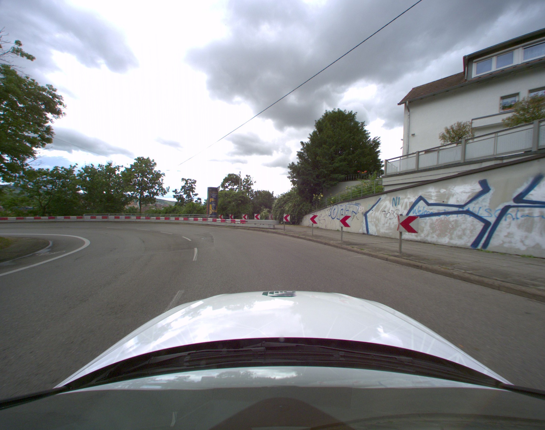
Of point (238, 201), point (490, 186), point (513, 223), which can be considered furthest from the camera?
point (238, 201)

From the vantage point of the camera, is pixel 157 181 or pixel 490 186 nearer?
pixel 490 186

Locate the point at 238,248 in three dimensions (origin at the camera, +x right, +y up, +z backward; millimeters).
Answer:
(-1728, -1535, -9250)

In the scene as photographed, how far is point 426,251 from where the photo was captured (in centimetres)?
704

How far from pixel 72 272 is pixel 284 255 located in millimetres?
6624

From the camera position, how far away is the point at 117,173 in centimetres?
3860

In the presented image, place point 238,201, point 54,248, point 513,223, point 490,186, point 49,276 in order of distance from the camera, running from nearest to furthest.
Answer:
point 49,276
point 513,223
point 490,186
point 54,248
point 238,201

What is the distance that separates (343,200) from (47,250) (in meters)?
18.7

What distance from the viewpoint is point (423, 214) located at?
9285 mm

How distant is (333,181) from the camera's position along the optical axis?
18.9m

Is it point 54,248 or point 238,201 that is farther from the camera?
point 238,201

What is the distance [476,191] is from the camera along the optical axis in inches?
296

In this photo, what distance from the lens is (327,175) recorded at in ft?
64.0

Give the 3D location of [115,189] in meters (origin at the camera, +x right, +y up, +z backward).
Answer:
(-28.85, 4.32, -36.50)

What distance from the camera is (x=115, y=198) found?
36608mm

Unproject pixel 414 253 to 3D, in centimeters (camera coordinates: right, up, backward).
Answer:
(432, -124, -636)

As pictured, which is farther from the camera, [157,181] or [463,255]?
[157,181]

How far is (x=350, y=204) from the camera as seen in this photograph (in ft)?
46.2

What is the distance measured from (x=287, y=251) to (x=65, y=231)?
88.0 feet

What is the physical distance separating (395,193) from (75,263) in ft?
47.4

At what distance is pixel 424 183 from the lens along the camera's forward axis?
933cm

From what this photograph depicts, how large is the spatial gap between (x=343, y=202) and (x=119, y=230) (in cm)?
2268

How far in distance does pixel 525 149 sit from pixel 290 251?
8.78m
